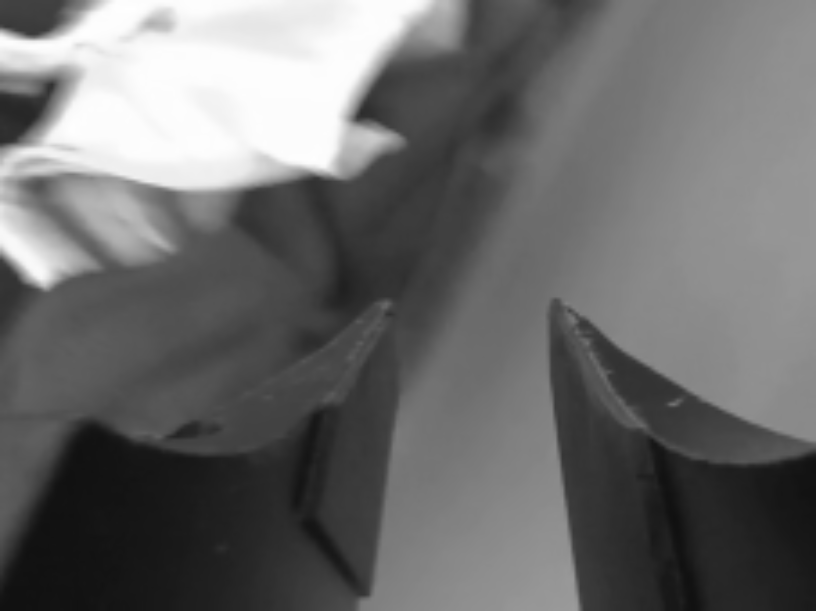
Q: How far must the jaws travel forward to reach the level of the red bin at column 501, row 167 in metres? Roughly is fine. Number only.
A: 0.12
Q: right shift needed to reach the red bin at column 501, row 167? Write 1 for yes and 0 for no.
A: 1
